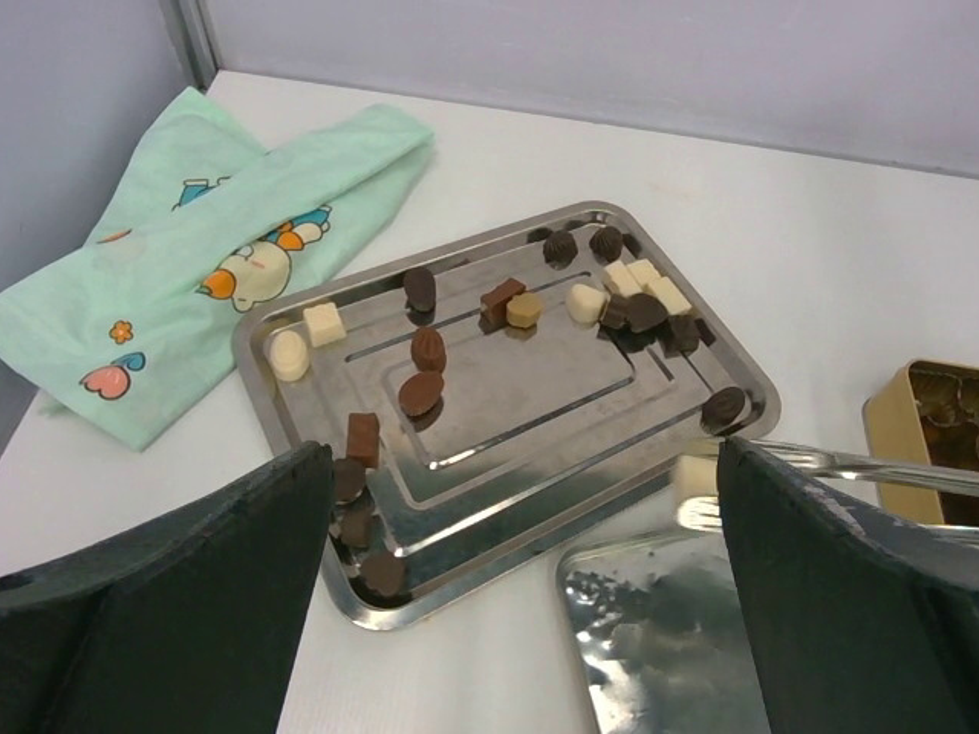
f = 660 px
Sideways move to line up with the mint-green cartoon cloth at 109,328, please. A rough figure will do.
Left: 28 cm
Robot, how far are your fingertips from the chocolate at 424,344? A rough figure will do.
About 34 cm
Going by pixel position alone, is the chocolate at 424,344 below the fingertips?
No
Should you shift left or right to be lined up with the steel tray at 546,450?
Right
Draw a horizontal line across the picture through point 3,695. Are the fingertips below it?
No
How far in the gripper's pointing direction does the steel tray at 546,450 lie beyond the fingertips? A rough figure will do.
About 17 cm
